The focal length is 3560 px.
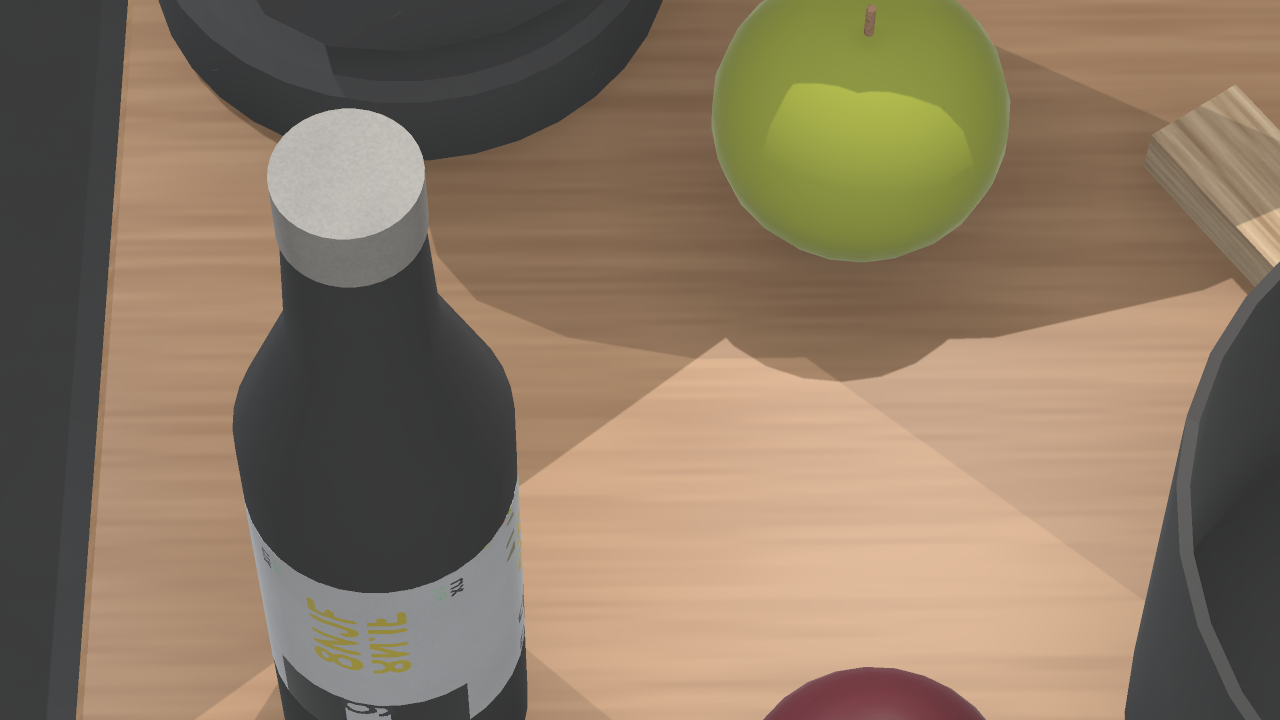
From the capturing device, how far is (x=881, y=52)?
2.916ft

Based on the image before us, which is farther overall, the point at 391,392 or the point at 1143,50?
the point at 1143,50

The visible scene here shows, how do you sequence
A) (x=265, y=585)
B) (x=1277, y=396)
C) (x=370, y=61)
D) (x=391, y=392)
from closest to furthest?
1. (x=391, y=392)
2. (x=265, y=585)
3. (x=1277, y=396)
4. (x=370, y=61)

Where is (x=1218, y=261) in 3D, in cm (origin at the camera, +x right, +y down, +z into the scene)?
(15.3, -2.6, 94.2)

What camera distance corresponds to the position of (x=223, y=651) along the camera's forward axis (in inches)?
34.67

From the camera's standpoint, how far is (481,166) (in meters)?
0.956

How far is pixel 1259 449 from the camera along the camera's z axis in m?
0.883

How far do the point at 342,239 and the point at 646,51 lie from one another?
31.8 cm

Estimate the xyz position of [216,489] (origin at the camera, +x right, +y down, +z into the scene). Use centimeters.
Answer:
(-10.8, 3.3, 90.4)

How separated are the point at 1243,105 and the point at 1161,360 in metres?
0.076

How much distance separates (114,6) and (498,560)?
1.203 m

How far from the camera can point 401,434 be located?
0.724m

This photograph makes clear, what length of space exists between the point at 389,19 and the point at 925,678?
227mm

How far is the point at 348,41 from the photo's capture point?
0.917 m

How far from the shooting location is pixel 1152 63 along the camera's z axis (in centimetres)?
97.5

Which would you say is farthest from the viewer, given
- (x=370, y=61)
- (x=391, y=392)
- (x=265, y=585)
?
(x=370, y=61)

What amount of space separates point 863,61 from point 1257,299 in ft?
0.444

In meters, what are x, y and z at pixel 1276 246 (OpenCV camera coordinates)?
(0.166, -0.030, 0.926)

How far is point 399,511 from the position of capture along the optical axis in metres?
0.736

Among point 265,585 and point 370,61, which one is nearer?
point 265,585

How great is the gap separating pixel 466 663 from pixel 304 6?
0.191 metres

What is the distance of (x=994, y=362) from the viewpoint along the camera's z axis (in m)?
0.925
